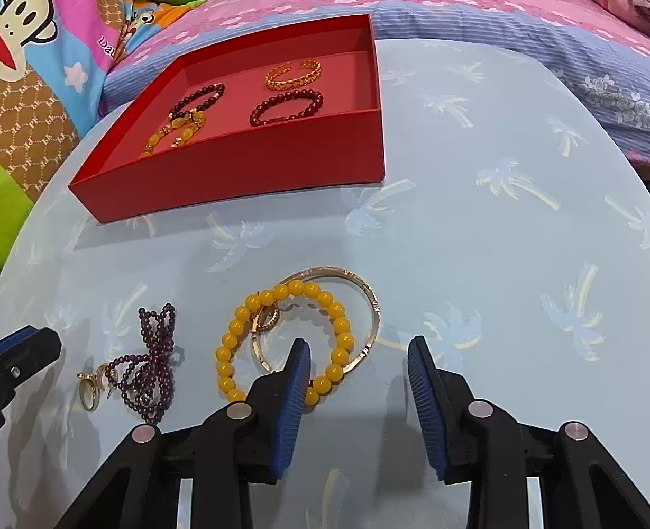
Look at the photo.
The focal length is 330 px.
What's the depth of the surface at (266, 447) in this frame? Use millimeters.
That's 70mm.
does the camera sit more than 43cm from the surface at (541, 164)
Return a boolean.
False
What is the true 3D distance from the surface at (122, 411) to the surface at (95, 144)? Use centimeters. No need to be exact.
Somewhere around 38cm.
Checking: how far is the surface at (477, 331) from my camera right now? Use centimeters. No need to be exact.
13cm from the camera.
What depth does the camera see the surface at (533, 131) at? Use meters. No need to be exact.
I'd estimate 0.20m.
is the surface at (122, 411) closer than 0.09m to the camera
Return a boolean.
False
